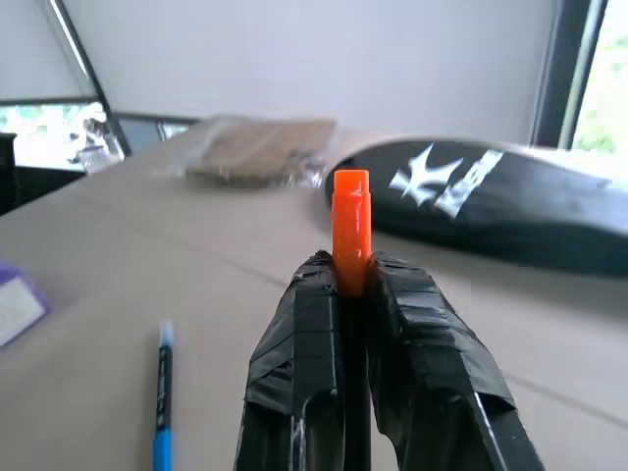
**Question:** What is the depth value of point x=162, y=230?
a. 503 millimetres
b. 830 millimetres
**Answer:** a.

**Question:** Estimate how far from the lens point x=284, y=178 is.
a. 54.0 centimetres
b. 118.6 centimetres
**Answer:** a.

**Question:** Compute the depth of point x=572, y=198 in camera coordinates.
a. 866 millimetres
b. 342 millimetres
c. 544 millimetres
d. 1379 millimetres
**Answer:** b.

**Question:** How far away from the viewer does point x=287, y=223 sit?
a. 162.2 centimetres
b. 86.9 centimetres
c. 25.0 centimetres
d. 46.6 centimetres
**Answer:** d.

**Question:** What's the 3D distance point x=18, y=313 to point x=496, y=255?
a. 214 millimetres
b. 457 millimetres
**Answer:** b.

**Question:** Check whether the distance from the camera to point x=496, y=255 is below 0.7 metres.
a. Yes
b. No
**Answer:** a.

